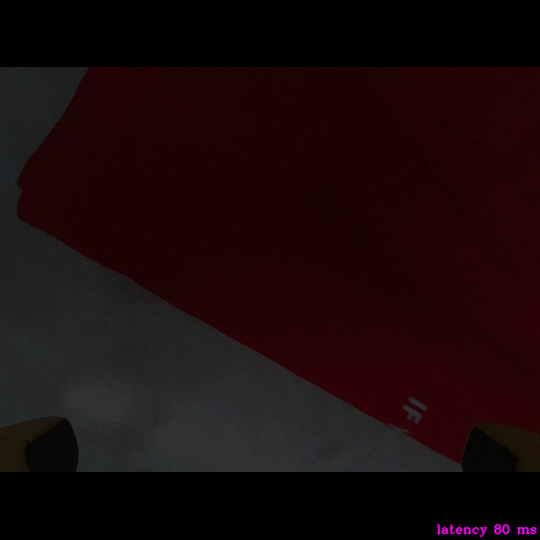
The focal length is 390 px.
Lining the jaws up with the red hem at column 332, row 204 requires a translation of 0.9 inches to the right and 1.5 inches up.
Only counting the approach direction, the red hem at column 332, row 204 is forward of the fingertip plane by 3.1 inches.
